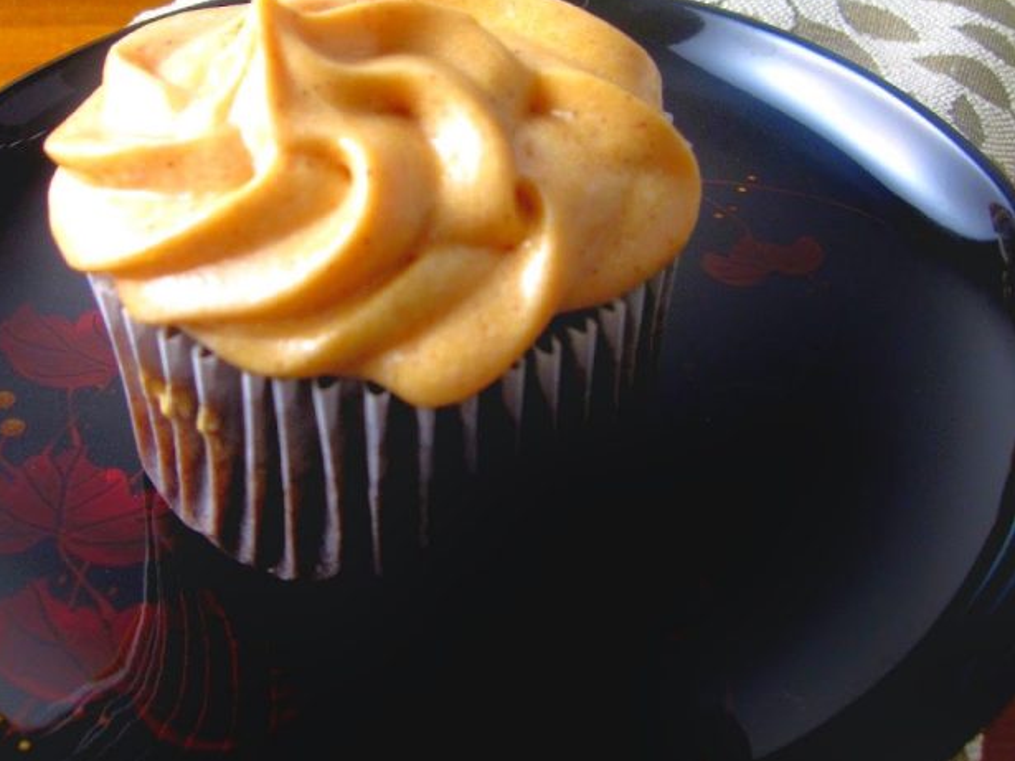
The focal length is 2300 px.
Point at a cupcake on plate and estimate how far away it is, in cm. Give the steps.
Position in the image: (370, 251)
Opposite edges: (126, 378), (659, 99)
Size in pixels = √((659 − 126)² + (378 − 99)²) = 602 px
Actual size ≈ 6.7 cm
Depth = focal length × actual size ÷ size in pixels = 2300 × 6.7 ÷ 602 = 25.6 cm
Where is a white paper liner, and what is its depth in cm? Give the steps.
Position in the image: (365, 439)
Opposite edges: (147, 471), (649, 378)
Size in pixels = √((649 − 147)² + (471 − 378)²) = 511 px
Actual size ≈ 5.9 cm
Depth = focal length × actual size ÷ size in pixels = 2300 × 5.9 ÷ 511 = 26.6 cm
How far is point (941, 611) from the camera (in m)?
0.257
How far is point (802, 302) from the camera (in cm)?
30.3
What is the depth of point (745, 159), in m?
0.324
